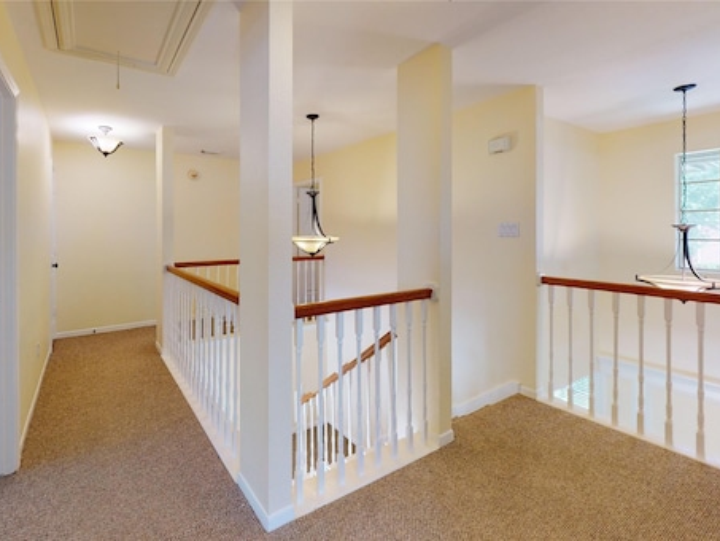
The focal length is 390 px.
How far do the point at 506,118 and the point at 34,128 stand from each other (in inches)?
140

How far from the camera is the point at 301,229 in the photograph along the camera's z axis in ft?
20.4

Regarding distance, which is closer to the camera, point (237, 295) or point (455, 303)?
point (237, 295)

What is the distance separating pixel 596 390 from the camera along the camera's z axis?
3972 millimetres

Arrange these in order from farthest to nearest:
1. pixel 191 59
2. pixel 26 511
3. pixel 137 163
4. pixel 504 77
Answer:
pixel 137 163
pixel 504 77
pixel 191 59
pixel 26 511

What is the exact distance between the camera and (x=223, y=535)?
1.55m

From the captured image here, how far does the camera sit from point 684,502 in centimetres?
178

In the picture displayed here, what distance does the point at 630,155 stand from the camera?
4.20m

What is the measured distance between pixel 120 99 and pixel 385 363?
9.74 feet

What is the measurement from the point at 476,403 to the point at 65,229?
4.85 meters

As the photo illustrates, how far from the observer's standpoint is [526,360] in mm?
3083

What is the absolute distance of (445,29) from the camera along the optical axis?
2161 mm

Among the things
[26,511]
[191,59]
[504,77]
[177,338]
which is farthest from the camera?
[177,338]

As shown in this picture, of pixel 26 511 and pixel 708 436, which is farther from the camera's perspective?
pixel 708 436

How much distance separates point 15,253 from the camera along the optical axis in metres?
1.96

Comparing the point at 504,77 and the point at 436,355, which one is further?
the point at 504,77

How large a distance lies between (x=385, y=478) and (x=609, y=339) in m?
3.47

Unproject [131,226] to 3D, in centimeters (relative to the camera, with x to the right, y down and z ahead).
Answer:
(-298, -57, 496)

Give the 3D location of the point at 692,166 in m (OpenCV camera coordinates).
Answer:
(3.21, -1.01, 3.92)

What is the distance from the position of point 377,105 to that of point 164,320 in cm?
287

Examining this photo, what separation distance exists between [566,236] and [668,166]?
1.23 m

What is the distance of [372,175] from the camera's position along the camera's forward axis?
15.4ft

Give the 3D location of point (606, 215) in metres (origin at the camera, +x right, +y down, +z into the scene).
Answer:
(2.67, -0.60, 4.37)
